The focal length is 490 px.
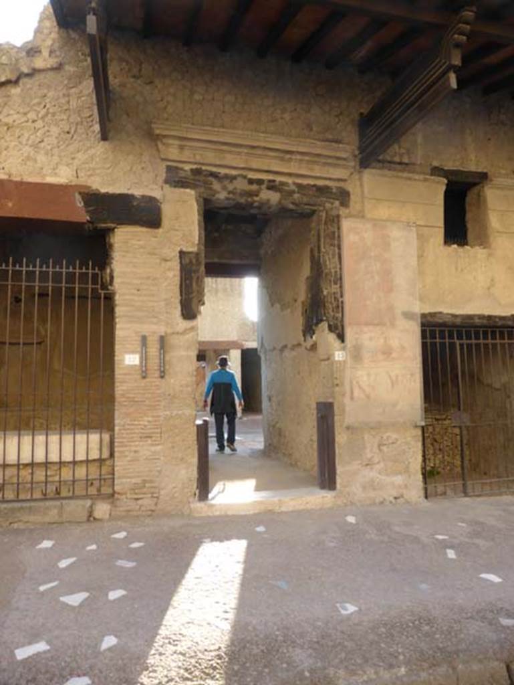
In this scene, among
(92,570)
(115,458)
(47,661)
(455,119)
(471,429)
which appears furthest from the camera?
(471,429)

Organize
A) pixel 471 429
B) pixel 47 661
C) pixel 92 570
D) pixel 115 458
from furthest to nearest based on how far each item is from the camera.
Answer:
pixel 471 429, pixel 115 458, pixel 92 570, pixel 47 661

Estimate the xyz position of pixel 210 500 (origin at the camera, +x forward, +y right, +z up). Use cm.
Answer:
(511, -49, -165)

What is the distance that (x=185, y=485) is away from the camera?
5012 mm

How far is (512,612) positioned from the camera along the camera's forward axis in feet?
9.37

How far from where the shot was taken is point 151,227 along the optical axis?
16.9ft

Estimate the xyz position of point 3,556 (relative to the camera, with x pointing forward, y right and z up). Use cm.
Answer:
(383, -199, -168)

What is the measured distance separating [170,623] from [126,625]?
24cm

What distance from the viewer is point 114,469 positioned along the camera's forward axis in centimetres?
486

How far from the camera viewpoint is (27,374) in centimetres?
698

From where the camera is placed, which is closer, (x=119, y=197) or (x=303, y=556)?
(x=303, y=556)

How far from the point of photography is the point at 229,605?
9.75ft

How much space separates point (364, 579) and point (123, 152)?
4.59 m

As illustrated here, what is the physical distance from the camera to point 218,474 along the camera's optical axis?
639 cm

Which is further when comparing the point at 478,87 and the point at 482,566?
the point at 478,87

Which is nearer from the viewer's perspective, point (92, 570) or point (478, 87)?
point (92, 570)

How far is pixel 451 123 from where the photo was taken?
251 inches

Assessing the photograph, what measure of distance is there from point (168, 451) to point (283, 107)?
411 centimetres

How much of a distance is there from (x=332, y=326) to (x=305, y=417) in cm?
152

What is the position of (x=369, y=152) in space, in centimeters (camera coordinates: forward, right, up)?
(570, 131, 221)

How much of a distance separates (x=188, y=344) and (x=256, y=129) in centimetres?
258

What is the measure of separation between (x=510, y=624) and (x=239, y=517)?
2.73m

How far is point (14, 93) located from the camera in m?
5.02
